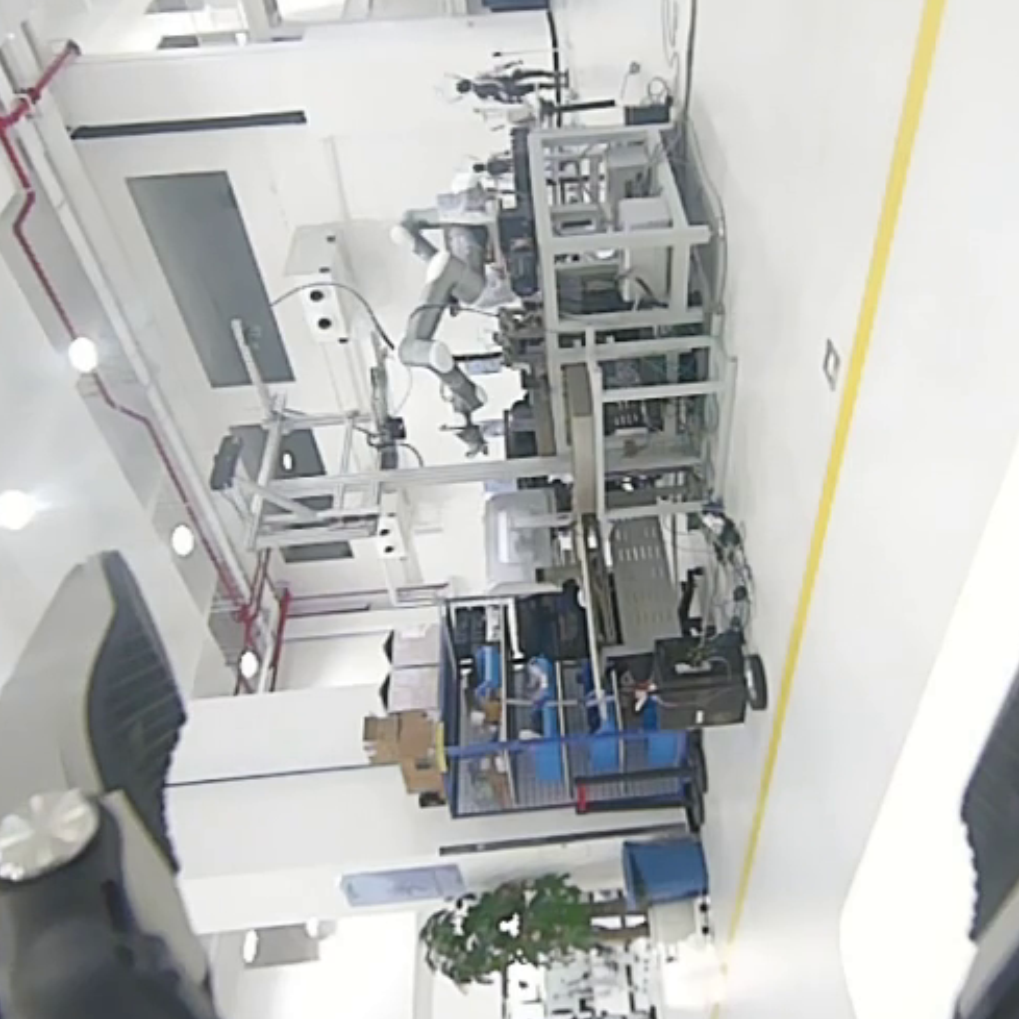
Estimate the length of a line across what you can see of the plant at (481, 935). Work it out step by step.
Physical size: about 115.6 cm
Endpoints: (424, 955), (588, 900)
Apparent size = sqrt((588 - 424)^2 + (955 - 900)^2) = 173 px
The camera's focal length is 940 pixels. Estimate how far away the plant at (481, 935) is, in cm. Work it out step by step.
Depth = focal length * physical size / apparent size = 940 * 115.6 / 173 = 628.1 cm
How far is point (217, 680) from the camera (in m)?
7.113
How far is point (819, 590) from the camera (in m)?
3.195
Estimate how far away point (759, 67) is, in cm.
330.3
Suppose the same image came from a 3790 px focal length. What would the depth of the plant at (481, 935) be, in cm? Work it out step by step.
Depth = focal length * physical size / apparent size = 3790 * 115.6 / 173 = 2532.5 cm
